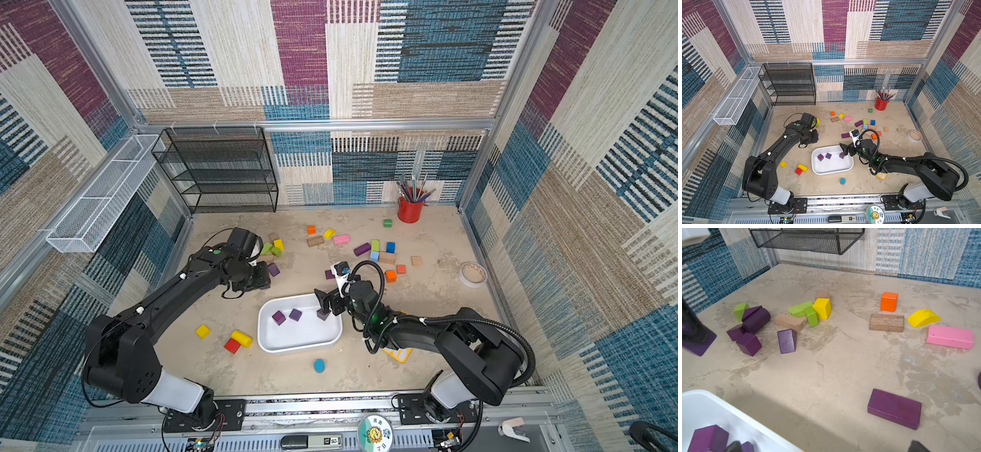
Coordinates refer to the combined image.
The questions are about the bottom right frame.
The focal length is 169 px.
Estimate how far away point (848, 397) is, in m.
0.24
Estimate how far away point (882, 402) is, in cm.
21.4
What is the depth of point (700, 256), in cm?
52.0
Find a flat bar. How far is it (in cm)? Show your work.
Pixel: (894, 408)
Endpoints: (891, 421), (899, 396)
Apparent size = √((899 - 891)² + (421 - 396)²) = 26 px
Physical size ≈ 3.1 cm
Distance from the camera = focal length × physical size / apparent size = 169 × 3.1 / 26 = 20.1 cm
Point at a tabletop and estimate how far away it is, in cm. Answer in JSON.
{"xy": [848, 370], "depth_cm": 27.3}
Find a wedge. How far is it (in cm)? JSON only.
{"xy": [787, 340], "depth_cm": 31.9}
